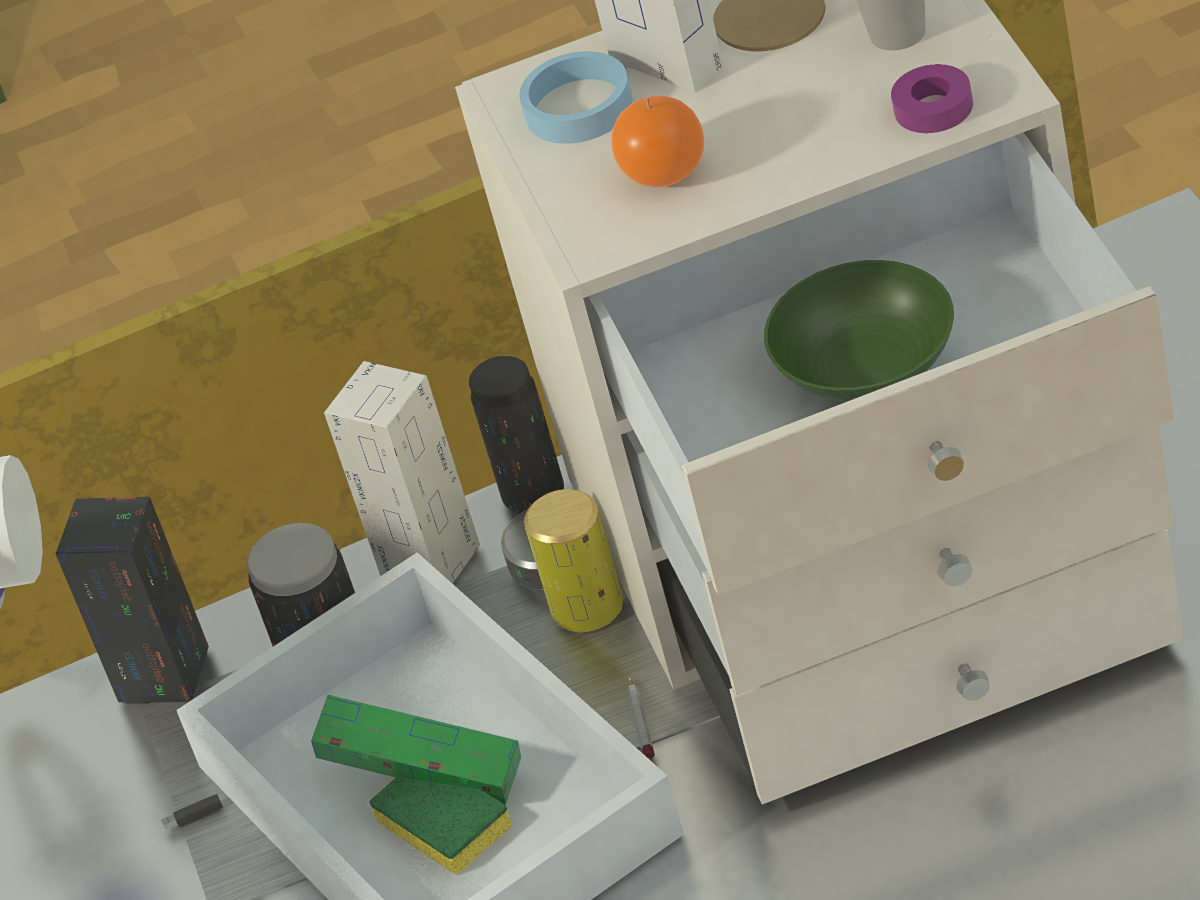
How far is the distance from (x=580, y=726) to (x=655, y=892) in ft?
0.530

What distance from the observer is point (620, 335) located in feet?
10.518

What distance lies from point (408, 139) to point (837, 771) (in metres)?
2.182

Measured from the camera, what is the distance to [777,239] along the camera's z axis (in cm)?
319.5

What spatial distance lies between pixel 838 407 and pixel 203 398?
1040 millimetres

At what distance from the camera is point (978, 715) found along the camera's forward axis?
325.3cm

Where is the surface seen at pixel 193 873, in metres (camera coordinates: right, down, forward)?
(-0.351, 0.365, 3.338)

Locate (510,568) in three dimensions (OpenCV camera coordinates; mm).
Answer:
(-81, 107, 3500)

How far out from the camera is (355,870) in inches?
129.69

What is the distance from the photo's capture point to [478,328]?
3.870 m

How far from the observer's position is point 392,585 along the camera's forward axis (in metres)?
3.439

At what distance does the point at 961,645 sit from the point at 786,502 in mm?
310

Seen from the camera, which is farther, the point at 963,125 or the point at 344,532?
the point at 344,532

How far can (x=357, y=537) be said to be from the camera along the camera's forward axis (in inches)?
156.56

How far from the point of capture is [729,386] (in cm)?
316.3

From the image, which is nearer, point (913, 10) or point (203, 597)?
point (913, 10)

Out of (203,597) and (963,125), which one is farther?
(203,597)
